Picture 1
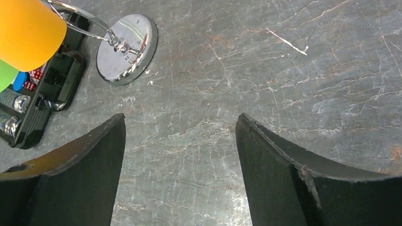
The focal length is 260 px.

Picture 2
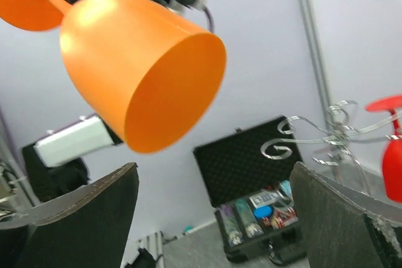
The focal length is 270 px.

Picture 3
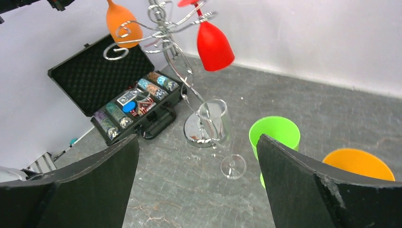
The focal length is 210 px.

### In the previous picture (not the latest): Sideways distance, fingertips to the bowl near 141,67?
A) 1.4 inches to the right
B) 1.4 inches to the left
B

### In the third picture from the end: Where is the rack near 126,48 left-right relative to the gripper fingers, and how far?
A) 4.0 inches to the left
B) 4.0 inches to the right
A

